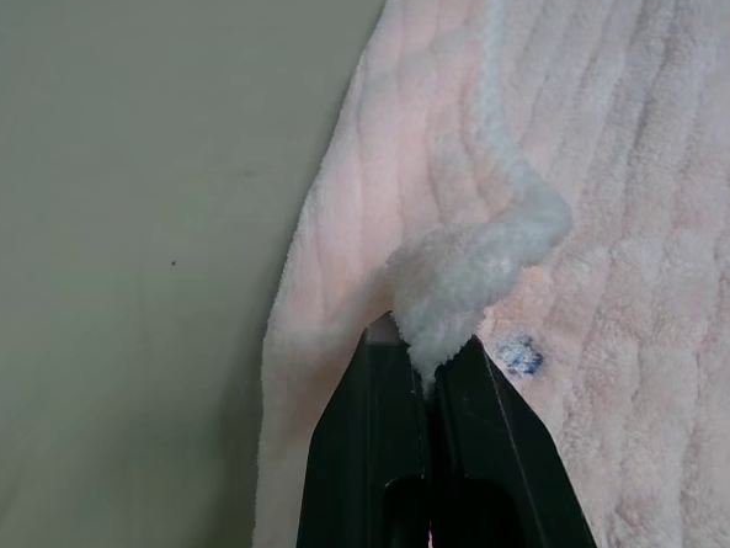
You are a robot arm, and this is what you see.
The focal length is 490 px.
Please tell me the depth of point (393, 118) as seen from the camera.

15.5 centimeters.

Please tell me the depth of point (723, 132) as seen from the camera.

14.4 centimeters.

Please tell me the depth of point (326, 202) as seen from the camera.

13.4 centimeters.

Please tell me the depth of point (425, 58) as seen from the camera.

17.3 centimeters.

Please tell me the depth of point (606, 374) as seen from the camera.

10.7 centimeters.

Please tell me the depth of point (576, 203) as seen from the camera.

13.3 centimeters.

